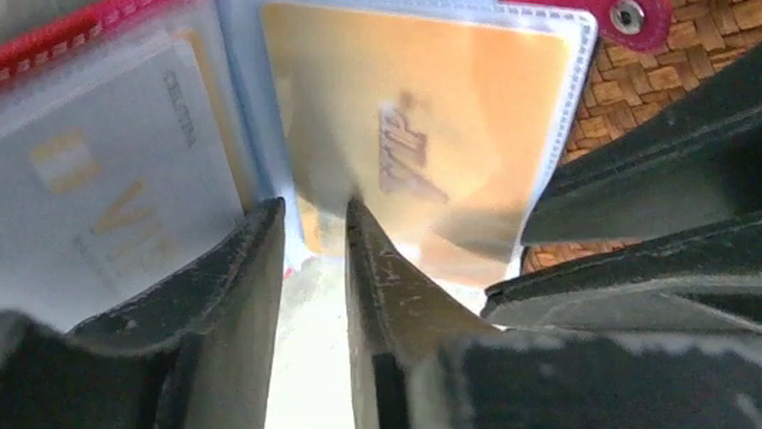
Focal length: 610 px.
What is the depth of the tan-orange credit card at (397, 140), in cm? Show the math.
Actual span: about 5.3 cm
Endpoints: (283, 124), (541, 162)
Span in pixels = sqrt((541 - 283)^2 + (162 - 124)^2) = 261 px
Distance = focal length * actual span / span in pixels = 610 * 5.3 / 261 = 12.4 cm
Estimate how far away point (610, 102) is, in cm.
24.1
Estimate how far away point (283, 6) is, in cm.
10.9
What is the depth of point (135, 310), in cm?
8.1
